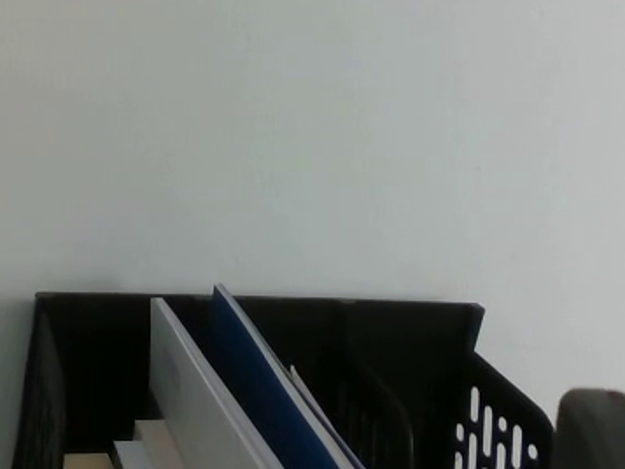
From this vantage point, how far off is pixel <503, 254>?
62.5 cm
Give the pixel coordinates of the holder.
<492, 468>
